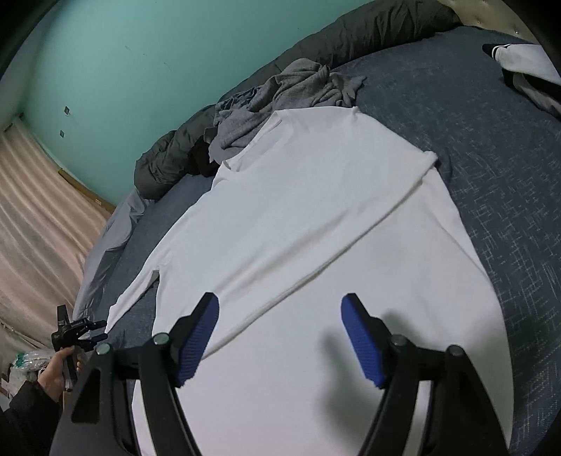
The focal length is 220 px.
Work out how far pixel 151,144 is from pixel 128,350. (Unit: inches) 60.7
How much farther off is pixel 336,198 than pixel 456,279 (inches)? 4.8
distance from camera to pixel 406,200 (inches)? 7.0
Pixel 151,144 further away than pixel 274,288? Yep.
